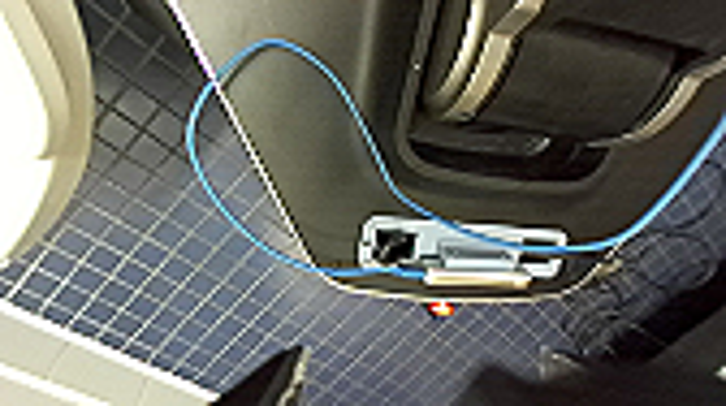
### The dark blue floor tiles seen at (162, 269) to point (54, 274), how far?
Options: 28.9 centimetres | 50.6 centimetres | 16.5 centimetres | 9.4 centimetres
16.5 centimetres

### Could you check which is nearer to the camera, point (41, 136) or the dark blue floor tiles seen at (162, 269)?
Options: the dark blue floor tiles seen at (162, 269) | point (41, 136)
point (41, 136)

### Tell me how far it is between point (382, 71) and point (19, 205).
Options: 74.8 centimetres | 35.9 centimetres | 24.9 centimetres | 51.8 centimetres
24.9 centimetres

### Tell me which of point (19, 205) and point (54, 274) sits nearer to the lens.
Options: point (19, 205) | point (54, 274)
point (19, 205)

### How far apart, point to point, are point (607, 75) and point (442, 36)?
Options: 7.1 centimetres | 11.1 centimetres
11.1 centimetres

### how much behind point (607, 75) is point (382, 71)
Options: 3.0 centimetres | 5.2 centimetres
5.2 centimetres

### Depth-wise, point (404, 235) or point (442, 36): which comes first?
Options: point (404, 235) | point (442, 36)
point (442, 36)

